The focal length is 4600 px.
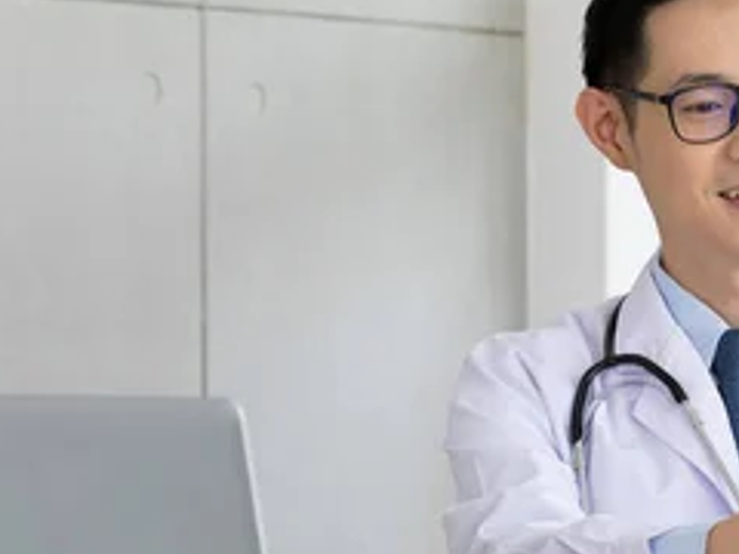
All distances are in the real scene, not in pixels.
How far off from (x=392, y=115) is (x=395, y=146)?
40 mm

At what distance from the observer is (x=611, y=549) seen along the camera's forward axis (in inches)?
150

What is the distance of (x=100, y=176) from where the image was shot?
5478 millimetres

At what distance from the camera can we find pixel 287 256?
227 inches

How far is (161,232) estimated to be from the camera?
5.57m

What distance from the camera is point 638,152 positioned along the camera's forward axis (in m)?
4.34

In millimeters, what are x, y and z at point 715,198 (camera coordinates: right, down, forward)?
(315, -71, 4180)

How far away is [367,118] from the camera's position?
5886mm

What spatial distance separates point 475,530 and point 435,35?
2.01 m

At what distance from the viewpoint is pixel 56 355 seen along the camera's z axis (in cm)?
540

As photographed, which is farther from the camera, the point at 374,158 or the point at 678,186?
the point at 374,158

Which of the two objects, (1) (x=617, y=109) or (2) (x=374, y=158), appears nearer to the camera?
(1) (x=617, y=109)

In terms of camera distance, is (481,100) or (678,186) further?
(481,100)

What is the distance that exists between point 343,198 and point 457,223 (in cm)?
22

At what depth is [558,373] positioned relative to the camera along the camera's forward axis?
13.9 feet

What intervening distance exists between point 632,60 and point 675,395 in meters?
0.37

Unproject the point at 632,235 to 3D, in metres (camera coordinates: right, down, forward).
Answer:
(0.35, -0.05, 6.04)

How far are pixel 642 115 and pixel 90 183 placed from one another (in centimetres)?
131

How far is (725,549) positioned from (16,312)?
1.80m

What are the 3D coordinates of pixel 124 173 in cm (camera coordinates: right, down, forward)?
(-29, -12, 552)

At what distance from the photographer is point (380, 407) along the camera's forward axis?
590 cm
